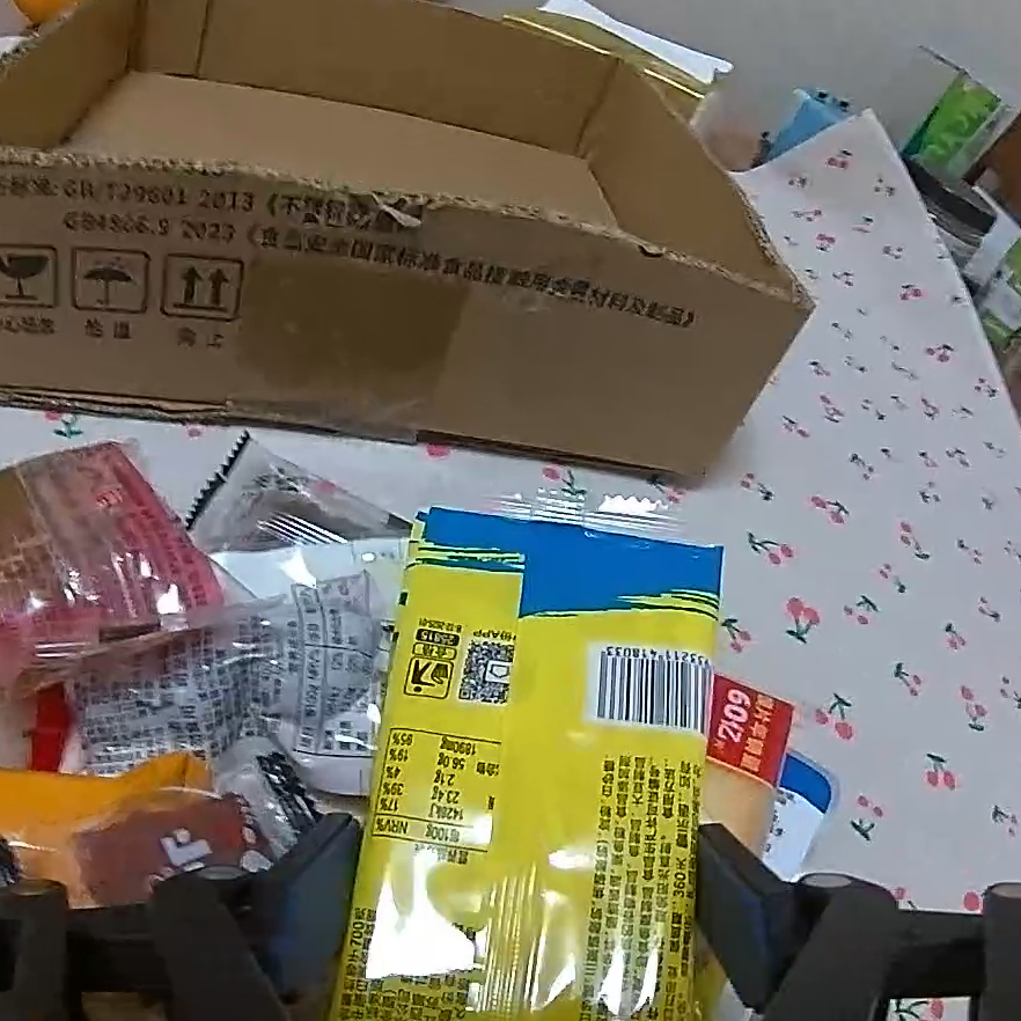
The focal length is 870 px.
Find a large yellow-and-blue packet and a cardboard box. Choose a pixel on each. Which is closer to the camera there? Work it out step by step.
Large yellow-and-blue packet: pixel (521, 906), depth ≈ 13.0 cm
Cardboard box: pixel (219, 196), depth ≈ 17.0 cm
Depths: 13.0 < 17.0
Closer: large yellow-and-blue packet
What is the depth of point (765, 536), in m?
0.282
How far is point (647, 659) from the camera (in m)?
0.153
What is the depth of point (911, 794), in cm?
23.7
